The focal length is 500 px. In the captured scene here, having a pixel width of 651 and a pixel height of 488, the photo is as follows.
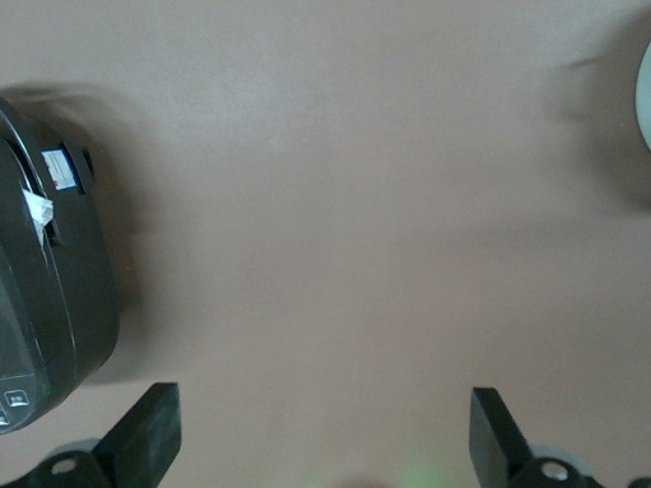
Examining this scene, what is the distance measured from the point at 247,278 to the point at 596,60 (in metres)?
0.512

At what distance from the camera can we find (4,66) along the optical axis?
63.4 centimetres

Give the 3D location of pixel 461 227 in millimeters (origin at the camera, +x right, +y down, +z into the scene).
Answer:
(175, -21, 622)

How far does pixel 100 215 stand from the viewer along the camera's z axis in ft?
2.198

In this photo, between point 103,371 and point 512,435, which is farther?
point 103,371

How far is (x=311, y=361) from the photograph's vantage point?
0.690 meters

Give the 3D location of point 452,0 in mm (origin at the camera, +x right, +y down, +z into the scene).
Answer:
(149, -285, 558)

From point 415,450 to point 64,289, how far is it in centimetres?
50.3

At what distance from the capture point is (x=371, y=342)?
673 millimetres

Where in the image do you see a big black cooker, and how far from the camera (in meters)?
[9,286], 0.505 meters

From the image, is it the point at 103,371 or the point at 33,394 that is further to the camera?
the point at 103,371

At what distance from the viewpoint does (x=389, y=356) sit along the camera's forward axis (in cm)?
67.6

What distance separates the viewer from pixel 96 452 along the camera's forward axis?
0.399ft

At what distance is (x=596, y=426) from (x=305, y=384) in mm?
411

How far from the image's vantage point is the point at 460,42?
568 millimetres

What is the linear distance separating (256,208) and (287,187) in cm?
4.9

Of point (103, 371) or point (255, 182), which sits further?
point (103, 371)

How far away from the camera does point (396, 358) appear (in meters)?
0.675
